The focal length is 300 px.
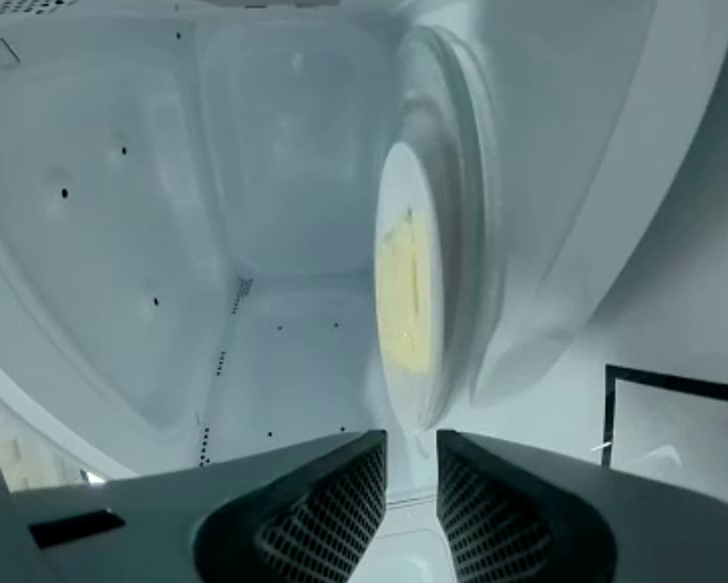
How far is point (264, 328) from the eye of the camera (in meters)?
0.34

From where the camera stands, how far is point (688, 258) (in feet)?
0.20

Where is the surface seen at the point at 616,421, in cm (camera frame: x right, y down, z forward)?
(9.6, 5.2, 8.9)

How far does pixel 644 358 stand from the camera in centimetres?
7.8

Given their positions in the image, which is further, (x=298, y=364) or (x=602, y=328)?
(x=298, y=364)

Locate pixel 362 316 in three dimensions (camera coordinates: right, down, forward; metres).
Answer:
(-0.001, 0.029, 0.354)

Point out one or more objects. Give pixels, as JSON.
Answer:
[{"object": "turntable", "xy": [465, 206]}, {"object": "plate", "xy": [405, 278]}]

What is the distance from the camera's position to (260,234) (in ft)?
1.10

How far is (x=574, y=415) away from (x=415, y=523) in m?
0.15

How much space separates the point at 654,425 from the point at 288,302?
348mm

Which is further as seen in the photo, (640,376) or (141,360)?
(141,360)

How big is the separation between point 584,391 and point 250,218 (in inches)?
12.88

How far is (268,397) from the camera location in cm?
28.3

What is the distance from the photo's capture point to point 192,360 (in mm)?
263

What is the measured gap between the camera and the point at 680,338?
0.06 m

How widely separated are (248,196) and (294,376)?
19.0 centimetres

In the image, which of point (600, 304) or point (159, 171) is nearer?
point (600, 304)

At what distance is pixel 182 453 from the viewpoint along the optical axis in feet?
0.67
